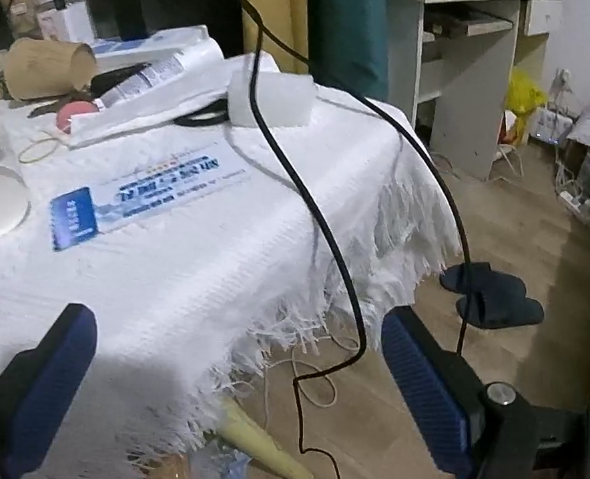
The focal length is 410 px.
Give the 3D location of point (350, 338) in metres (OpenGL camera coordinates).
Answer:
(0.135, -0.237, -0.959)

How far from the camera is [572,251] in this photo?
116.0cm

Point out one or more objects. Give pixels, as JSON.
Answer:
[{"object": "black cable", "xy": [302, 186]}]

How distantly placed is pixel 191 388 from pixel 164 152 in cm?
15.8

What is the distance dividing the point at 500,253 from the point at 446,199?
1008 mm

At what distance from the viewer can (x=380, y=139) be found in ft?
0.874

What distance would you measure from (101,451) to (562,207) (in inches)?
63.61

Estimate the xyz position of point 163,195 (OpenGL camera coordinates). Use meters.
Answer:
(-0.076, 0.025, -0.230)

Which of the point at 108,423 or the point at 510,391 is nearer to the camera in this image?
the point at 510,391

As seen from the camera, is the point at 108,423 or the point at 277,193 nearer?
the point at 108,423

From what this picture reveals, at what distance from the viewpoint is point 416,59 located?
86.2 centimetres

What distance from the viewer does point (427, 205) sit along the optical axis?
12.54 inches

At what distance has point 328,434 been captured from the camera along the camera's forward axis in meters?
0.803

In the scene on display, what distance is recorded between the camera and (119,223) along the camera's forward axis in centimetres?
21.3

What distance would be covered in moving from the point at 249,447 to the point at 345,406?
40.9 centimetres

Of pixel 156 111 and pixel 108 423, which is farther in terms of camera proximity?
pixel 156 111

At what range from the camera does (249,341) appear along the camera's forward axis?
0.220 m

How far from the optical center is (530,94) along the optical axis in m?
1.276
